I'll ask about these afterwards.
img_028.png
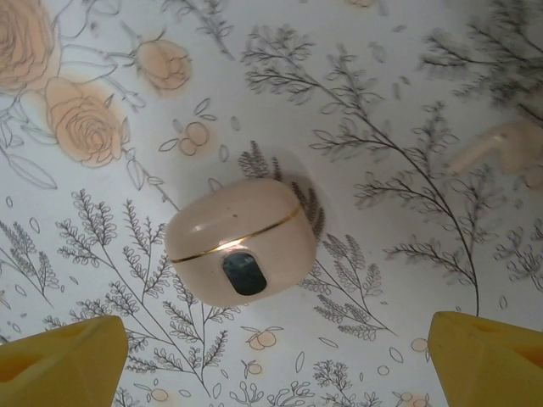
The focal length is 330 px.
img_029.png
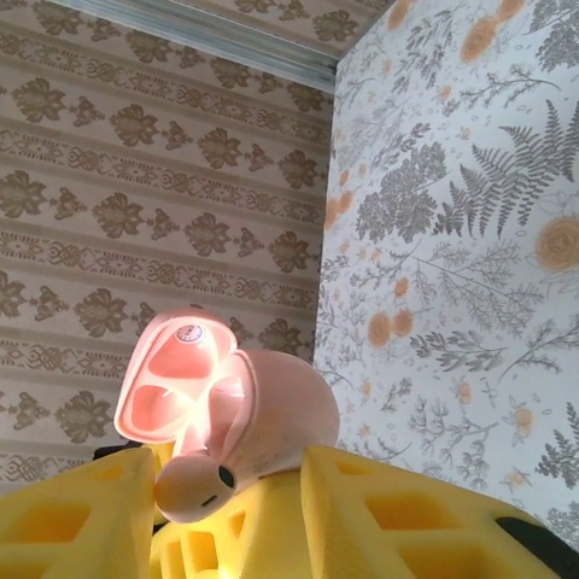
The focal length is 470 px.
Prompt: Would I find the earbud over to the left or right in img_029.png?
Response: Left.

